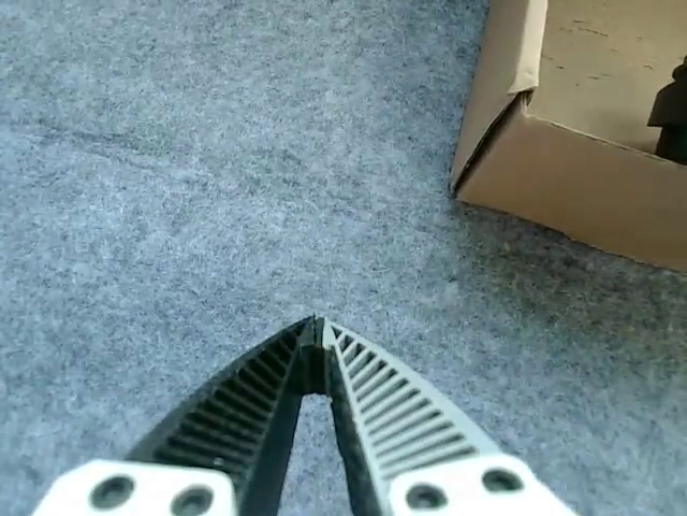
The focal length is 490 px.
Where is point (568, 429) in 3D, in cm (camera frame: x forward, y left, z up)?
(16.3, -7.8, -5.9)

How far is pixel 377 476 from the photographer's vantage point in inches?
3.09

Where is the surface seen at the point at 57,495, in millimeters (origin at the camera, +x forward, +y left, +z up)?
(68, 39, -34)

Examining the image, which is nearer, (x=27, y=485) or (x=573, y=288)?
(x=27, y=485)

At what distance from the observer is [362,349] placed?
0.373ft

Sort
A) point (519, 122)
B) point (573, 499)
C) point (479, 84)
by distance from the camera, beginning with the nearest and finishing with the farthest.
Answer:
point (519, 122) → point (573, 499) → point (479, 84)

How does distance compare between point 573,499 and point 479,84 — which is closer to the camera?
point 573,499

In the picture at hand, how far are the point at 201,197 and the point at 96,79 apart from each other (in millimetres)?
64

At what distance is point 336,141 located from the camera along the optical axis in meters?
0.19

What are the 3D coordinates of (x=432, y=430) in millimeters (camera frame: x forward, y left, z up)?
(87, -17, -32)

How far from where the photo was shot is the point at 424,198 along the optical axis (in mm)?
183

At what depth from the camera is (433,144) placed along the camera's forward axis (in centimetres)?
19.1

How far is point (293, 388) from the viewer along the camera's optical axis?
0.362ft

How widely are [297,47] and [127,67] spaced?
0.07m

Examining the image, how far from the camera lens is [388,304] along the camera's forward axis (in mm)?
169

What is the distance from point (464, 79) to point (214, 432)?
173 mm

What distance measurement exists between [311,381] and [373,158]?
97mm

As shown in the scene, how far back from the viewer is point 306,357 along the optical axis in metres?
0.12

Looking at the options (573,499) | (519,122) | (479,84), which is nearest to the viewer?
(519,122)

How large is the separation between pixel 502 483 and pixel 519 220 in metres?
0.13

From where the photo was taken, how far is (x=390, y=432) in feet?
0.29

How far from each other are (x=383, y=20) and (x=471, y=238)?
10.2 cm

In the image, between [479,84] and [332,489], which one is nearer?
[332,489]
